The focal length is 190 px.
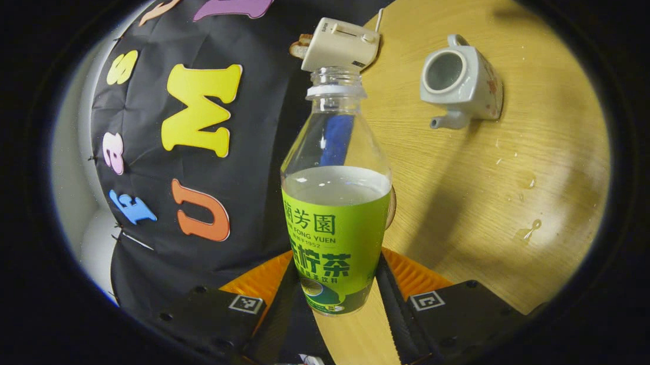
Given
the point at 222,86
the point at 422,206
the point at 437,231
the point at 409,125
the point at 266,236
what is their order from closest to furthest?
the point at 437,231
the point at 422,206
the point at 409,125
the point at 222,86
the point at 266,236

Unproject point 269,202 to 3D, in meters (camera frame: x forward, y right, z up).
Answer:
(0.630, -0.194, -0.080)

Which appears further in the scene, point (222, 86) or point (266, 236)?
point (266, 236)

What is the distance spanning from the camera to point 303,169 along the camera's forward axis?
8.5 centimetres

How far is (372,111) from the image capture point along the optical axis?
0.371 m

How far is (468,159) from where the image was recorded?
0.520 ft

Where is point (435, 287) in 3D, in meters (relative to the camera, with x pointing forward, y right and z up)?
(0.073, 0.059, -0.067)

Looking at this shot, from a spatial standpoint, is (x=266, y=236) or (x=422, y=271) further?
(x=266, y=236)

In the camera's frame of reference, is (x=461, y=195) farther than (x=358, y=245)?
Yes

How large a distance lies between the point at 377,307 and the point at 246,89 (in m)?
0.694

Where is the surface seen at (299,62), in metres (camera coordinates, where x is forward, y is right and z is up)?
(0.459, -0.086, 0.417)

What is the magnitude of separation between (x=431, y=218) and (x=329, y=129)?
192 mm

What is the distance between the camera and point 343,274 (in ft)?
0.310

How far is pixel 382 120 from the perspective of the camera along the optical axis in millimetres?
333

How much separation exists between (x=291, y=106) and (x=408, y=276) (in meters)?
0.558

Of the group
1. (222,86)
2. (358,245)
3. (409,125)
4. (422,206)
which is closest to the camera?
(358,245)

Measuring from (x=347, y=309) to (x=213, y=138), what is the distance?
2.002ft

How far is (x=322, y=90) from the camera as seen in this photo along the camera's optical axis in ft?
0.268

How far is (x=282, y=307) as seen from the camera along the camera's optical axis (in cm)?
7.7

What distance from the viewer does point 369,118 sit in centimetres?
37.9

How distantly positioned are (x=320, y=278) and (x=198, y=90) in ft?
2.171

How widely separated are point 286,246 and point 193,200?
0.430m

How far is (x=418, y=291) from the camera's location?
7.4cm
